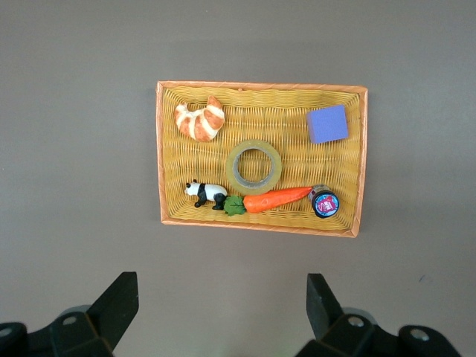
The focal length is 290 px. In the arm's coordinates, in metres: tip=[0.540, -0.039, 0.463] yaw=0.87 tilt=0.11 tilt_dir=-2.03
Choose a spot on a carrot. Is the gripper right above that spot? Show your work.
Carrot: pixel (256, 204)
Going straight down, the gripper lands at: (257, 188)
Error right in the picture: about -0.001 m
Error up in the picture: about -0.033 m
Picture right, in the arm's axes = (cos(yaw), sin(yaw)) = (cos(0.87), sin(0.87)) = (0.645, 0.764)
Picture up, in the arm's axes = (-sin(yaw), cos(yaw)) = (-0.764, 0.645)
Move = error right * picture right + error up * picture up = -0.001 * (0.645, 0.764) + (-0.033) * (-0.764, 0.645) = (0.025, -0.022) m
New position = tip + move = (0.540, -0.039) + (0.025, -0.022) = (0.565, -0.061) m
Length of the move = sqrt(0.025^2 + (-0.022)^2) = 0.033 m
Lined up (within 0.02 m)? 0.033 >= 0.02, so no
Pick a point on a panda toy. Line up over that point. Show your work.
Panda toy: pixel (207, 193)
Going straight down, the gripper lands at: (257, 188)
Error right in the picture: about -0.105 m
Error up in the picture: about -0.010 m
Picture right, in the arm's axes = (cos(yaw), sin(yaw)) = (cos(0.87), sin(0.87)) = (0.645, 0.764)
Picture up, in the arm's axes = (-sin(yaw), cos(yaw)) = (-0.764, 0.645)
Move = error right * picture right + error up * picture up = -0.105 * (0.645, 0.764) + (-0.010) * (-0.764, 0.645) = (-0.060, -0.087) m
New position = tip + move = (0.540, -0.039) + (-0.060, -0.087) = (0.480, -0.126) m
Length of the move = sqrt((-0.060)^2 + (-0.087)^2) = 0.106 m
Lined up before moving (within 0.02 m)? 0.106 >= 0.02, so no
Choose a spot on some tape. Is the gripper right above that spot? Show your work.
Tape: pixel (247, 187)
Going straight down, the gripper lands at: (257, 188)
Error right in the picture: about -0.020 m
Error up in the picture: about 0.002 m
Picture right, in the arm's axes = (cos(yaw), sin(yaw)) = (cos(0.87), sin(0.87)) = (0.645, 0.764)
Picture up, in the arm's axes = (-sin(yaw), cos(yaw)) = (-0.764, 0.645)
Move = error right * picture right + error up * picture up = -0.020 * (0.645, 0.764) + 0.002 * (-0.764, 0.645) = (-0.014, -0.014) m
New position = tip + move = (0.540, -0.039) + (-0.014, -0.014) = (0.526, -0.053) m
Length of the move = sqrt((-0.014)^2 + (-0.014)^2) = 0.01980 m
Lined up (within 0.02 m)? 0.01980 < 0.02, so yes
